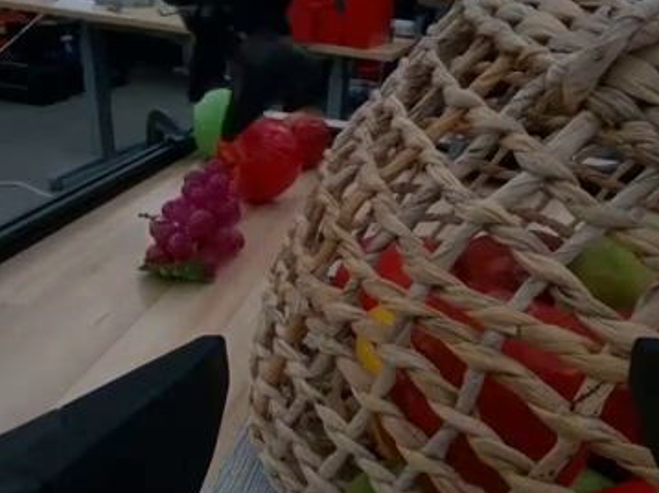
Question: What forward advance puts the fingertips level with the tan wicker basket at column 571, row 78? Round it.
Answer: Approx. 5cm.

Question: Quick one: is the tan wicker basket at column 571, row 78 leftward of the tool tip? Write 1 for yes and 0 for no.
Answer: 0

